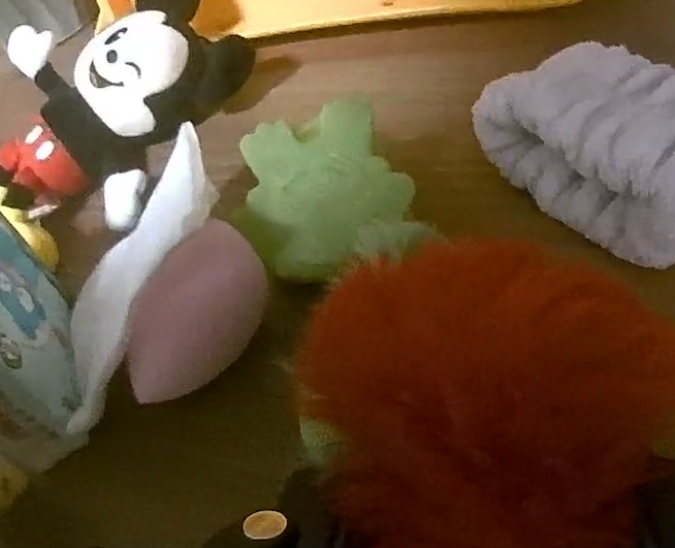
> The red fluffy toy located at (497, 391) to pixel (191, 504), how far? Roughly is fine. Use a full sentence.
In the real scene, the red fluffy toy located at (497, 391) and pixel (191, 504) are separated by 10 cm, point to point.
> how far away is the red fluffy toy located at (497, 391) from the camera in this shot
Roughly is fine. Use a full sentence.
By my estimate, the red fluffy toy located at (497, 391) is 9 cm from the camera.
> what is distance of pixel (191, 504) to the camera
Roughly is fine. Tell me briefly.
The z-distance from the camera to pixel (191, 504) is 15 cm.
> I'd like to know which is nearer the camera: pixel (412, 377) or pixel (17, 91). Use a full sentence.
Between pixel (412, 377) and pixel (17, 91), the lens is nearest to pixel (412, 377).
> i need the depth for pixel (217, 306)
Roughly is fine. Tell me briefly.
The z-distance from the camera to pixel (217, 306) is 16 cm.
